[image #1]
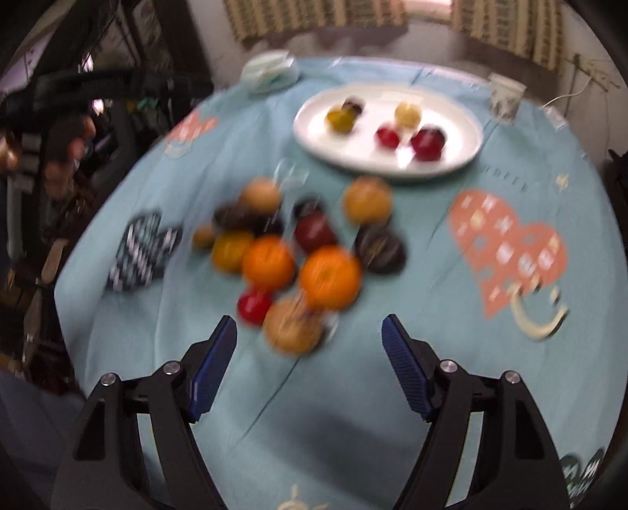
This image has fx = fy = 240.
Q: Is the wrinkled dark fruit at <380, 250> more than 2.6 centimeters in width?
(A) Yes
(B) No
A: A
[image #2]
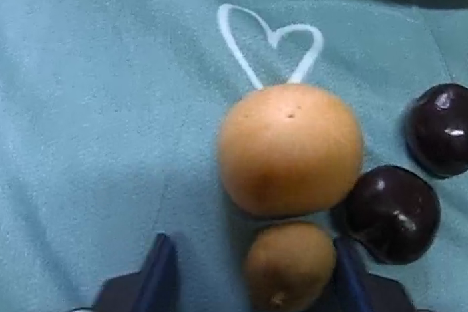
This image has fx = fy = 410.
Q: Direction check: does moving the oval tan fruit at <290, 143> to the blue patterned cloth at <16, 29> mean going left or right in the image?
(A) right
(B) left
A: B
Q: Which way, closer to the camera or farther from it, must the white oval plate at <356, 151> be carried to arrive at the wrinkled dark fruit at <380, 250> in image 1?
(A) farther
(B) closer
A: B
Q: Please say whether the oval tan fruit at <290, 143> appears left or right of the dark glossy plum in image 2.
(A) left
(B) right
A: A
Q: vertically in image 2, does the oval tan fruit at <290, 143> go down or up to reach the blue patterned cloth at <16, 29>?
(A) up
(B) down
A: A
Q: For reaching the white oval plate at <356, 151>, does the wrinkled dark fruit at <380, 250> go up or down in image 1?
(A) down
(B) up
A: B
